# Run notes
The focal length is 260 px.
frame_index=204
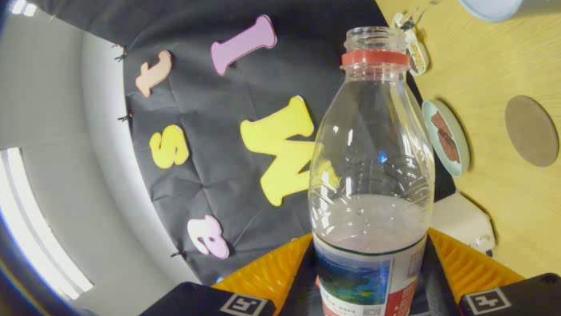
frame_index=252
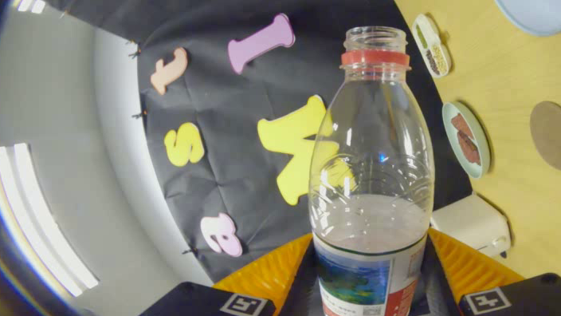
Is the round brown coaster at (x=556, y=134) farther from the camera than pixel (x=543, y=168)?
No.
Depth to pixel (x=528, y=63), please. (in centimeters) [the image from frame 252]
20.6 centimetres.
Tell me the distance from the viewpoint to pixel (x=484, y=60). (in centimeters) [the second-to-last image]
27.1 centimetres.
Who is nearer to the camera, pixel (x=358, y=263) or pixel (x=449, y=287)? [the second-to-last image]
Pixel (x=449, y=287).
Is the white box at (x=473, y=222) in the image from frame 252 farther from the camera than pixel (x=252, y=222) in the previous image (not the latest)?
No.
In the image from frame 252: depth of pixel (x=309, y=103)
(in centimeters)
84.3 centimetres.
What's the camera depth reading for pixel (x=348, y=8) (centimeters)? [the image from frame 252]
72.7 centimetres.
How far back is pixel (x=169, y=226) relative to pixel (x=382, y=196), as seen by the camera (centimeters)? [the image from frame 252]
138.1 centimetres.
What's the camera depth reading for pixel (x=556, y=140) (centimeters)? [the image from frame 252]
19.8 centimetres.
